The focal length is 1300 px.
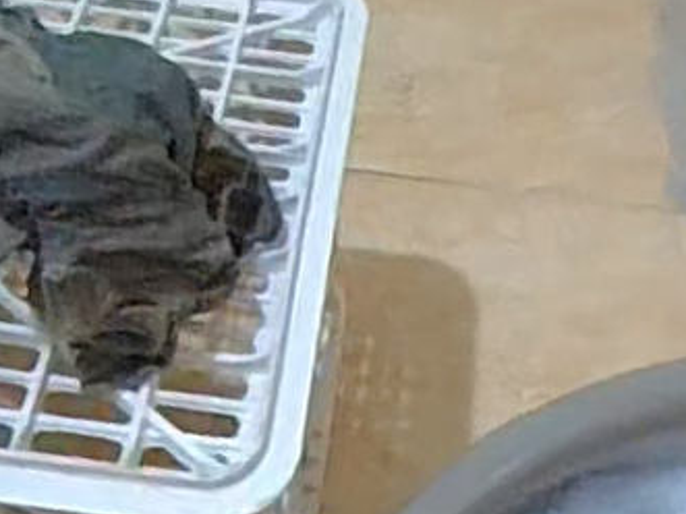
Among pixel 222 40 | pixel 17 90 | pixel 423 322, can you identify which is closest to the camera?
pixel 17 90

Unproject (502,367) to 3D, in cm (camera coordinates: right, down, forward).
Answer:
(10.5, 7.3, 87.1)

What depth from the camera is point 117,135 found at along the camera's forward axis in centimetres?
48.9

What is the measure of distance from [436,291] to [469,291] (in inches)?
0.92

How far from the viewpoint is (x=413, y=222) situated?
0.951 meters

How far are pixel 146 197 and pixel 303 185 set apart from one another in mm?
113

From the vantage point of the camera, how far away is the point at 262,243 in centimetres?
58.6

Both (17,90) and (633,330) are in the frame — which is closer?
(17,90)

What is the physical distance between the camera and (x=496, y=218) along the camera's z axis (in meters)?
0.969

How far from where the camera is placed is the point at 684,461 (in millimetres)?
678

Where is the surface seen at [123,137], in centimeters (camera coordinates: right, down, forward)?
(-8.4, -4.5, 49.1)

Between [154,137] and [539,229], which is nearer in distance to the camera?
[154,137]

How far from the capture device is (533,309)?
0.910 metres

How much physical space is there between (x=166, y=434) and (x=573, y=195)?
538 millimetres

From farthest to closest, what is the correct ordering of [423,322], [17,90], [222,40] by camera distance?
[423,322]
[222,40]
[17,90]

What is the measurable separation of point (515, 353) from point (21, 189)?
0.467 metres

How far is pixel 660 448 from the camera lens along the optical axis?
679mm

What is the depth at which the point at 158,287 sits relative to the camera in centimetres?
51.3

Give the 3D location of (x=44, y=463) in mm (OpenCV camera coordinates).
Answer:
(-117, 80, 517)

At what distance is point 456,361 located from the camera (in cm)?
89.0

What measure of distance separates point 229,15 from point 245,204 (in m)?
0.181

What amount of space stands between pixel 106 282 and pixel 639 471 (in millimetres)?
312

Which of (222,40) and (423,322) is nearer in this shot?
(222,40)
